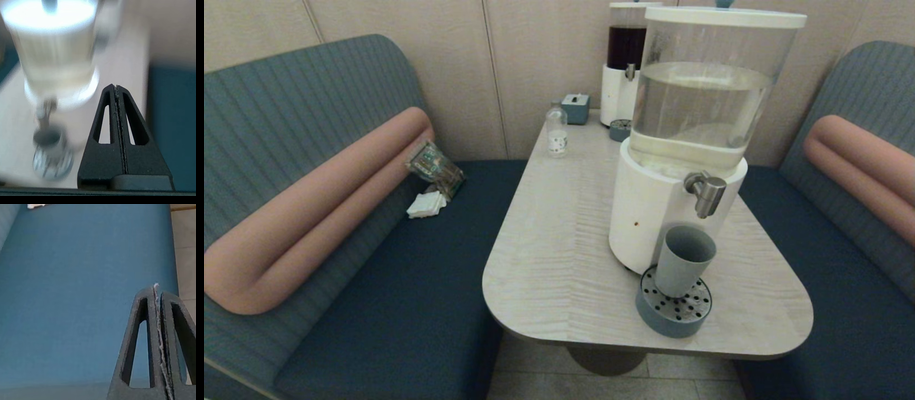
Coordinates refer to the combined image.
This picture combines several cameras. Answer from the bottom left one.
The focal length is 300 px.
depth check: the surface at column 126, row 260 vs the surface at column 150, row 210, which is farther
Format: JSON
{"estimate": "surface at column 150, row 210"}
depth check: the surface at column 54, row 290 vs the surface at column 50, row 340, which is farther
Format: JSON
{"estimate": "surface at column 54, row 290"}
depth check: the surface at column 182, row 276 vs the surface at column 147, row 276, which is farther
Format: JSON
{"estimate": "surface at column 182, row 276"}
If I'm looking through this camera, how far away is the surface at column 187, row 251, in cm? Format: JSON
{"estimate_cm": 154.8}
